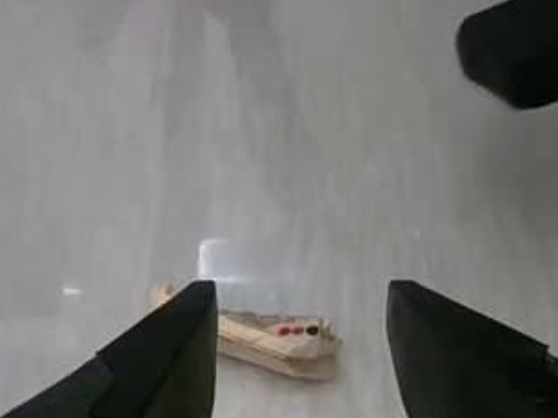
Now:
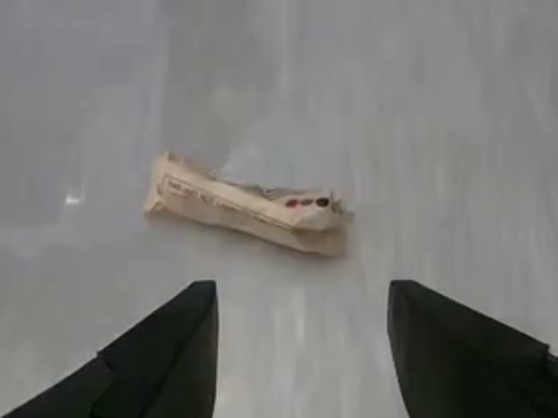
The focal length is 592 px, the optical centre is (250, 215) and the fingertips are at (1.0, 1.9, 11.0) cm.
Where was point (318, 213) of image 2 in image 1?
[309, 342]
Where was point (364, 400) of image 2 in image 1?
out of view
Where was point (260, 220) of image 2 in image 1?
[254, 350]
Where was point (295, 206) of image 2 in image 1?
[287, 334]
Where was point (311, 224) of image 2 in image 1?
[303, 353]
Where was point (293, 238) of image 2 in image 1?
[286, 366]
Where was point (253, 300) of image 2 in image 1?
out of view
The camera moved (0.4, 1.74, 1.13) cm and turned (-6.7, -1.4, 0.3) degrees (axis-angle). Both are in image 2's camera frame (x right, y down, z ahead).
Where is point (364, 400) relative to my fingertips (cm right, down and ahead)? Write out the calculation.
Match in image 1: out of view, so can't triangulate
Depth ≈ 18.5 cm
Right of the camera = (x - centre x) * depth / focal length = (364 - 250) * 18.5 / 592 = 3.6 cm
Down from the camera = (y - centre y) * depth / focal length = (400 - 215) * 18.5 / 592 = 5.8 cm
From the fingertips = (right, down, depth) - fingertips = (3.6, 5.8, 18.5) - (1.0, 1.9, 11.0) = (2.6, 3.9, 7.5) cm
Between the fingers? no
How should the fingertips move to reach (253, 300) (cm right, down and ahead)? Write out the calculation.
Match in image 1: out of view, so can't triangulate
Depth ≈ 20.4 cm
Right of the camera = (x - centre x) * depth / focal length = (253 - 250) * 20.4 / 592 = 0.1 cm
Down from the camera = (y - centre y) * depth / focal length = (300 - 215) * 20.4 / 592 = 2.9 cm
From the fingertips = (right, down, depth) - fingertips = (0.1, 2.9, 20.4) - (1.0, 1.9, 11.0) = (-0.9, 1.0, 9.4) cm
Between the fingers? no
